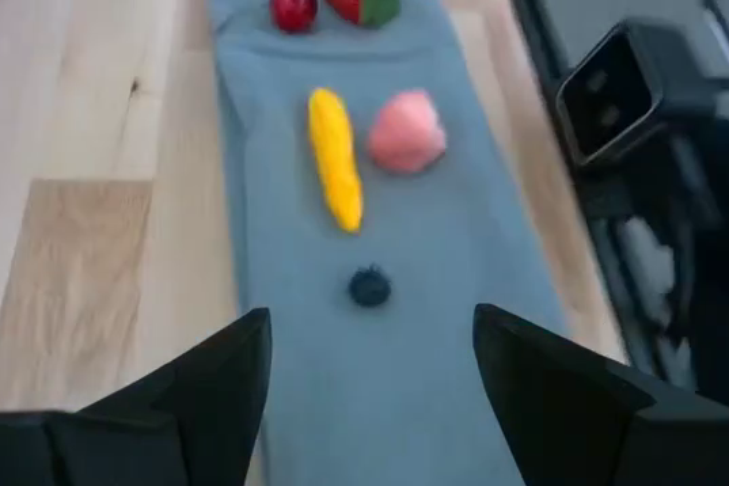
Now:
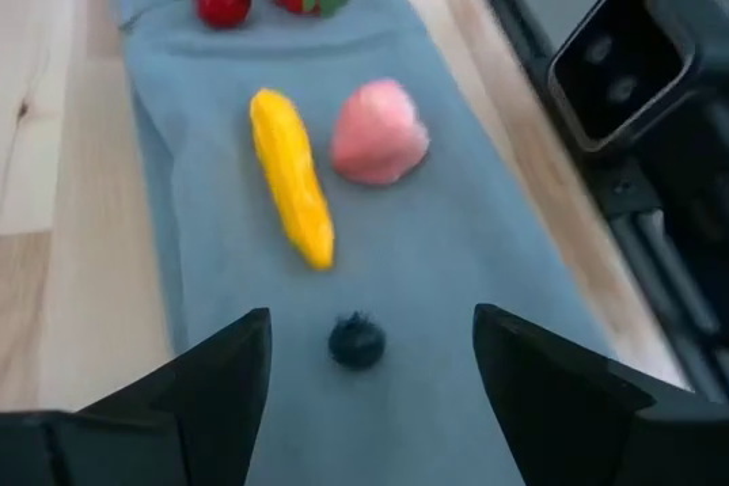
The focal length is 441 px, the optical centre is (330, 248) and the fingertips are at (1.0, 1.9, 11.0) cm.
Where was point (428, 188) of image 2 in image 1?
[441, 180]
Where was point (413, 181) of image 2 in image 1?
[430, 173]
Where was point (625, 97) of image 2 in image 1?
[611, 122]
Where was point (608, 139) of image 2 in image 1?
[593, 156]
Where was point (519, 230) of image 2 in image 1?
[510, 222]
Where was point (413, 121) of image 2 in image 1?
[435, 126]
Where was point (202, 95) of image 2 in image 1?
[273, 89]
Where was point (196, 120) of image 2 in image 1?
[266, 107]
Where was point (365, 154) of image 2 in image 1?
[394, 148]
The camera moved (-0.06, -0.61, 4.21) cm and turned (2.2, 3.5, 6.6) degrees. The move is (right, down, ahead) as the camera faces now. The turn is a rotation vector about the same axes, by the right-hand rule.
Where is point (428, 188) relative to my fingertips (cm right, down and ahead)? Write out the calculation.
Same point in image 1: (441, 180)
Lens distortion: small
Corrected for the turn = (441, 180) rotated by (-2.2, -3.5, -6.6) degrees = (405, 187)
Disparity in x = 405 - 428 = -23 px
Pixels from centre = 405 - 330 = 75 px
Depth = (focal length * move right - pixels from centre * move ahead) / disparity = (441 * (-0.06) - 75 * 4.21) / (-23) = (-26.46 - 315.75) / (-23) = -342.21 / (-23) = 14.9 cm
Right of the camera = (x - centre x) * depth / focal length = (428 - 330) * 14.9 / 441 = 3.3 cm
Down from the camera = (y - centre y) * depth / focal length = (188 - 248) * 14.9 / 441 = -2.0 cm
From the fingertips = (right, down, depth) - fingertips = (3.3, -2.0, 14.9) - (1.0, 1.9, 11.0) = (2.3, -3.9, 3.9) cm
If I closed now, would that point be between the fingertips? no
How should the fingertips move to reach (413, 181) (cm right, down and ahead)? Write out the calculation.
Same point in image 1: (430, 173)
Lens distortion: small
Corrected for the turn = (430, 173) rotated by (-2.2, -3.5, -6.6) degrees = (393, 182)
Disparity in x = 393 - 413 = -20 px
Pixels from centre = 393 - 330 = 63 px
Depth = (focal length * move right - pixels from centre * move ahead) / disparity = (441 * (-0.06) - 63 * 4.21) / (-20) = (-26.46 - 265.23) / (-20) = -291.69 / (-20) = 14.6 cm
Right of the camera = (x - centre x) * depth / focal length = (413 - 330) * 14.6 / 441 = 2.7 cm
Down from the camera = (y - centre y) * depth / focal length = (181 - 248) * 14.6 / 441 = -2.2 cm
From the fingertips = (right, down, depth) - fingertips = (2.7, -2.2, 14.6) - (1.0, 1.9, 11.0) = (1.7, -4.1, 3.6) cm
If I closed now, would that point be between the fingertips? no
